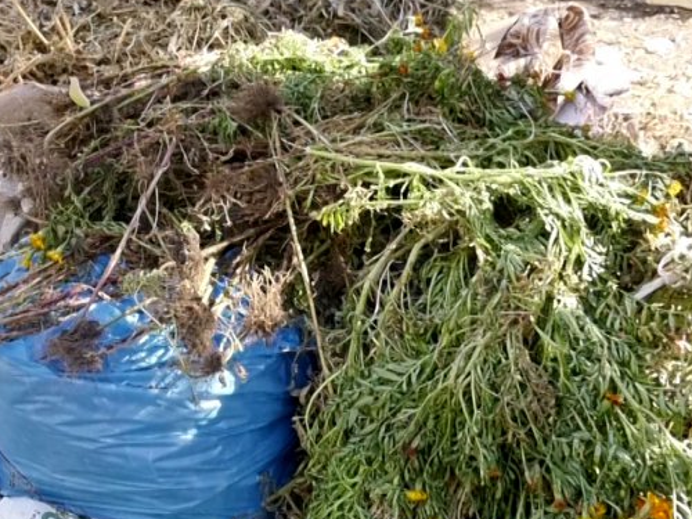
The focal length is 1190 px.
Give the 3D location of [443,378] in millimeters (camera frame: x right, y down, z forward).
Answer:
(166, 206, 2084)

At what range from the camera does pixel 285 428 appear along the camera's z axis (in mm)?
2385

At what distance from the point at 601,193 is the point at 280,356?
69 cm

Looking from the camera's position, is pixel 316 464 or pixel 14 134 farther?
pixel 14 134

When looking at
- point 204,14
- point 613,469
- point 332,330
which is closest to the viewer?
point 613,469

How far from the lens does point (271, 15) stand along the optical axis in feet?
11.2

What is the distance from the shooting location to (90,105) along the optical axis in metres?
2.73

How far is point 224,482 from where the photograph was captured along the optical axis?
2.29m

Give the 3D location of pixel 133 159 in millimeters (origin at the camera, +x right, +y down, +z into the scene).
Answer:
(-465, -218, 2575)

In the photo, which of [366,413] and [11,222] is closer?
[366,413]

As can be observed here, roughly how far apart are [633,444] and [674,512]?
125mm

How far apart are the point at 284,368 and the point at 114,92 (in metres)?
0.87

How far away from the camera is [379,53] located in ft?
10.4

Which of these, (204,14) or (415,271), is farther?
(204,14)

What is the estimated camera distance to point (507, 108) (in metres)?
2.76

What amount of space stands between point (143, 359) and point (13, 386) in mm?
268

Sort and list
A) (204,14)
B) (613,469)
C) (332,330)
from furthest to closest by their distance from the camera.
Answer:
(204,14)
(332,330)
(613,469)

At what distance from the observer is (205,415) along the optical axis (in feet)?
7.40

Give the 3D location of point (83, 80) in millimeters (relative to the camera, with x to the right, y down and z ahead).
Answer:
(-699, -476, 3128)

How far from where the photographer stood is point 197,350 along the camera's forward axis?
227cm

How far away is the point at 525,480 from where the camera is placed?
6.79ft

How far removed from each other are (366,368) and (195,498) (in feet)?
1.38

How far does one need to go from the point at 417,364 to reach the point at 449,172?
0.41 meters
